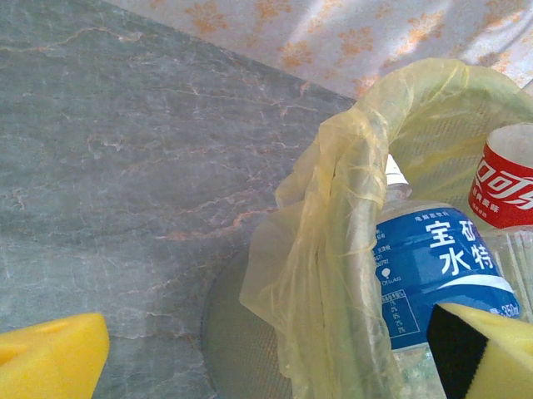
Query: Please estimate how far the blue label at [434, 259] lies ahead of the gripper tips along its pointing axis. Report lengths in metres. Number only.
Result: 0.033
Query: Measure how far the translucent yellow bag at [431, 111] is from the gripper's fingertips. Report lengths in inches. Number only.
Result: 6.2
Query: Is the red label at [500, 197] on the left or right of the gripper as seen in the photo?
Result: right
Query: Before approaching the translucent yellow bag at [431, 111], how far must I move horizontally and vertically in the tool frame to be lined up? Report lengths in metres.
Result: right by 0.094 and up by 0.037
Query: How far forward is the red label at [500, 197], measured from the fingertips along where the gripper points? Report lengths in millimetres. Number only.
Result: 105
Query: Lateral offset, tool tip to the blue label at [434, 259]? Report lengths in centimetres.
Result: right by 6.3
